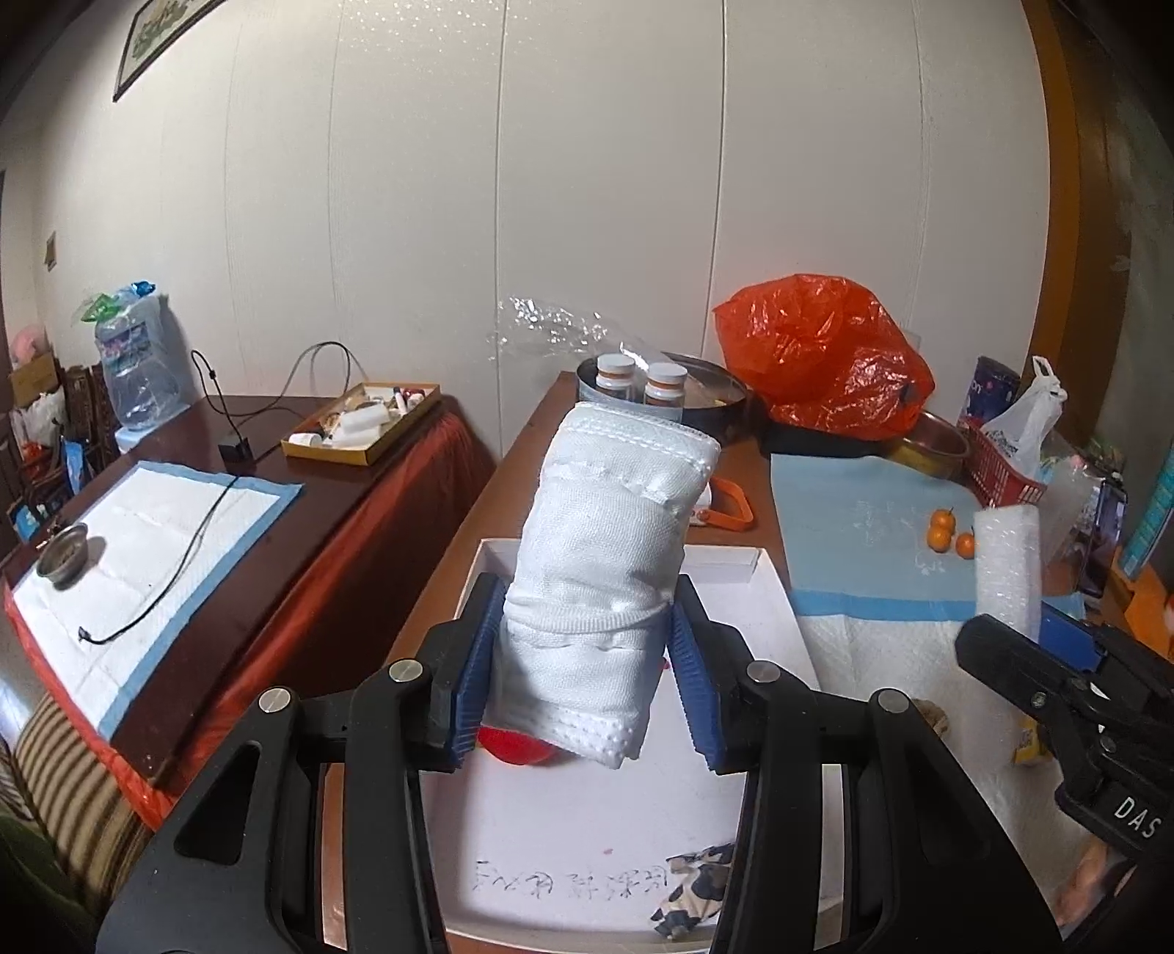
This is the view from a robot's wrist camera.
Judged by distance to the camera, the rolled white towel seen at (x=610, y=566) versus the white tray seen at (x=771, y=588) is closer.
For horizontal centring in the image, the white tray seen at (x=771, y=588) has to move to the left.
